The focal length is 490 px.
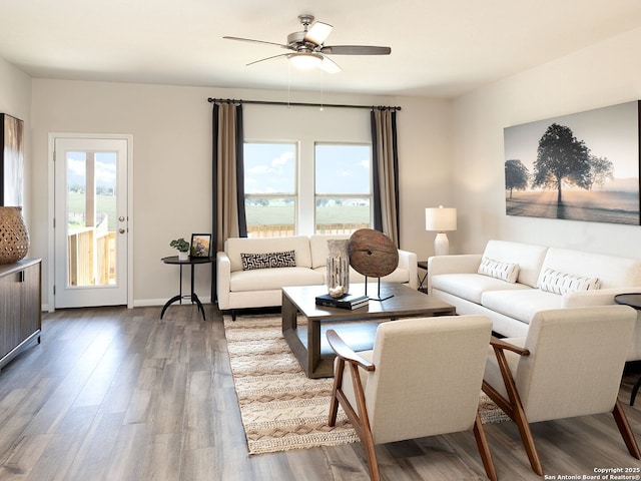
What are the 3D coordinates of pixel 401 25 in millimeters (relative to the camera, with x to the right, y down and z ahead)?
(633, -1686, 3811)

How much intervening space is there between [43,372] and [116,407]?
3.26 ft

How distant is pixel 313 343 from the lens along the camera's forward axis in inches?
135

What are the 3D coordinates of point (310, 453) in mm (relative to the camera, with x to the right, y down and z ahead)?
(-47, 1049, 2393)

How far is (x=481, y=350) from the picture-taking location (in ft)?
7.02

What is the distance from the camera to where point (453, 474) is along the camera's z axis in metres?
2.20

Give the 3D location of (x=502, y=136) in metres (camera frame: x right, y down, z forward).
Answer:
(2.10, -1.20, 5.62)

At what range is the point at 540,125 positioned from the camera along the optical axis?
194 inches

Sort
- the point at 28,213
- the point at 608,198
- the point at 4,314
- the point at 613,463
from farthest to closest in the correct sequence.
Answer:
the point at 28,213
the point at 608,198
the point at 4,314
the point at 613,463

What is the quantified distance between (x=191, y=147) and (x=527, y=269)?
13.2ft

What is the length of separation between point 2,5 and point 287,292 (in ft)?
9.76

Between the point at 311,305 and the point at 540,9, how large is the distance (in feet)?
8.89

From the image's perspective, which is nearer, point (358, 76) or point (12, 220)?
point (12, 220)

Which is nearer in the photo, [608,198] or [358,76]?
[608,198]

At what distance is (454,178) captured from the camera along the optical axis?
6695mm

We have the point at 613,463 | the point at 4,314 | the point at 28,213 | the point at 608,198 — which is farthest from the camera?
the point at 28,213

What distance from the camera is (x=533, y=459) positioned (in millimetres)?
2223

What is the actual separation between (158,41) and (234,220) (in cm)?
232

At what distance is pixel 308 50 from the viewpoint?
3.63 m

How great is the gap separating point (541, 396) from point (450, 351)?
1.95 feet

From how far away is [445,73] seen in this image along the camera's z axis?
17.3 ft

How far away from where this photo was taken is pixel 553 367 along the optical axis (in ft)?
7.39

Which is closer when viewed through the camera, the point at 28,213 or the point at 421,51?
the point at 421,51
